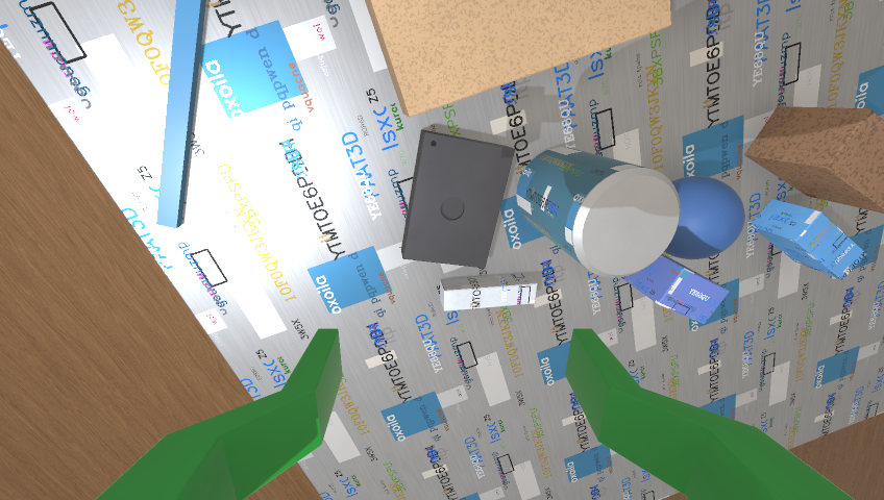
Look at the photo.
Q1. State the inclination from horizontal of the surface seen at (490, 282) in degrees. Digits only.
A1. 88

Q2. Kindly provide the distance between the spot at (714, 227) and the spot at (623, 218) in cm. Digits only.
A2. 11.8

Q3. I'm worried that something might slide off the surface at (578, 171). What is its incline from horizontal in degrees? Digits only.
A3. 90

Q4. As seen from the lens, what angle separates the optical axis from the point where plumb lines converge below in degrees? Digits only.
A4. 24

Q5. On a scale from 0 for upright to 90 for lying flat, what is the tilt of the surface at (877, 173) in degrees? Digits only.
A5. 90

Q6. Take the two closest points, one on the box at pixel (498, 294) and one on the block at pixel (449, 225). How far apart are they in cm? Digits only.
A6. 1.8

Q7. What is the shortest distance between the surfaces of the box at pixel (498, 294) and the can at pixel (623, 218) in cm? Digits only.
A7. 4.7

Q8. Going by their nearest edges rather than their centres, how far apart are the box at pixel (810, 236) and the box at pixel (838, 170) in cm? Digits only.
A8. 1.9

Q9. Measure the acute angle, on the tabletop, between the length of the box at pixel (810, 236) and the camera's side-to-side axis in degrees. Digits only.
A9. 32

